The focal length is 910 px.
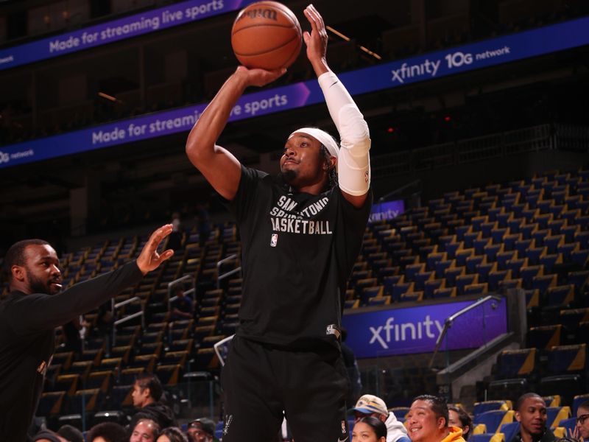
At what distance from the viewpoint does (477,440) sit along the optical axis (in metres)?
6.98

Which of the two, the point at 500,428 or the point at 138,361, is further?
the point at 138,361

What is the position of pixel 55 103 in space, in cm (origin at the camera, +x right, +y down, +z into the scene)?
(-720, -354, 2755)

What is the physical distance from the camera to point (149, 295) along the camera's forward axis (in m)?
19.1

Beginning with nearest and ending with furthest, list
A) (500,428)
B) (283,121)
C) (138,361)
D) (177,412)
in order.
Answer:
1. (500,428)
2. (177,412)
3. (138,361)
4. (283,121)

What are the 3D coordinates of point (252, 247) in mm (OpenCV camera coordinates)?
(-149, 96, 3271)

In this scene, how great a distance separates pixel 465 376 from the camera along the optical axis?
1051cm

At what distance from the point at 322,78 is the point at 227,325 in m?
12.4

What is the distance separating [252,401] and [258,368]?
11 centimetres

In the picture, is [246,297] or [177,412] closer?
[246,297]

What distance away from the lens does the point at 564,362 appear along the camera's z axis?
388 inches

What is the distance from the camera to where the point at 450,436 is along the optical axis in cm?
570

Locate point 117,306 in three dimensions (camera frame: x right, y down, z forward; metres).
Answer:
(-3.62, 1.74, 18.67)

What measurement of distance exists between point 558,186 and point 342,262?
14223 millimetres

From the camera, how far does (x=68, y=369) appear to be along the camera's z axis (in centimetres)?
1575

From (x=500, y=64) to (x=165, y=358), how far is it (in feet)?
28.5

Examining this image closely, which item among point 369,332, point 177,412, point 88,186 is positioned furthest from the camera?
point 88,186

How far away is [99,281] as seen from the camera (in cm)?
321

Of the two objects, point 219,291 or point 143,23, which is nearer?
point 219,291

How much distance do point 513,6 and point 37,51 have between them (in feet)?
40.1

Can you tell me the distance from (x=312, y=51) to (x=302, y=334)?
1.08 meters

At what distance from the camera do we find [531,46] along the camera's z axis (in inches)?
695

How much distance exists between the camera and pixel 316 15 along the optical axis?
3514mm
